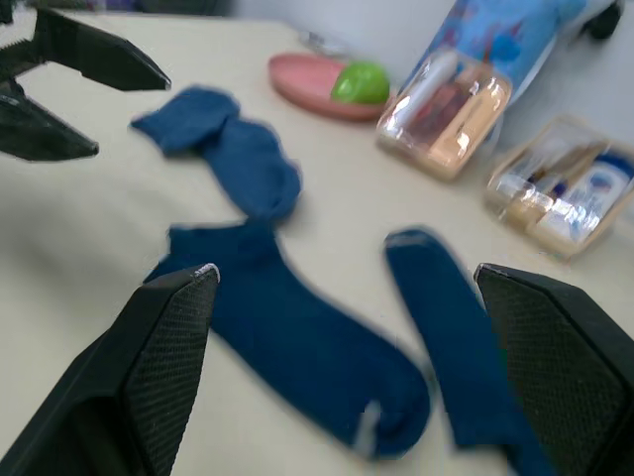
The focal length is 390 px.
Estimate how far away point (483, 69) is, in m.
0.472
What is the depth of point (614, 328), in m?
0.065
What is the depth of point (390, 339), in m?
0.252
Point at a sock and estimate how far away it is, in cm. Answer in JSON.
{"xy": [342, 374], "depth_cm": 22.1}
